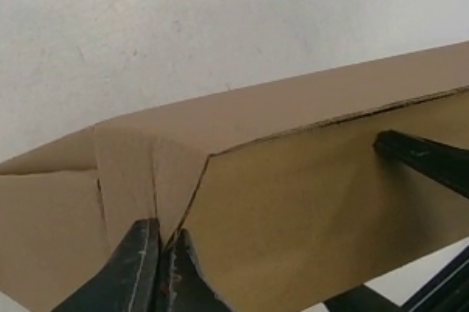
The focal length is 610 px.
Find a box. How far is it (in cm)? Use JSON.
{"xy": [289, 205], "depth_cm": 19.6}
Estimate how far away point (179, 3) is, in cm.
39.7
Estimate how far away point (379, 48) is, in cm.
49.1
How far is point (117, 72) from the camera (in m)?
0.37
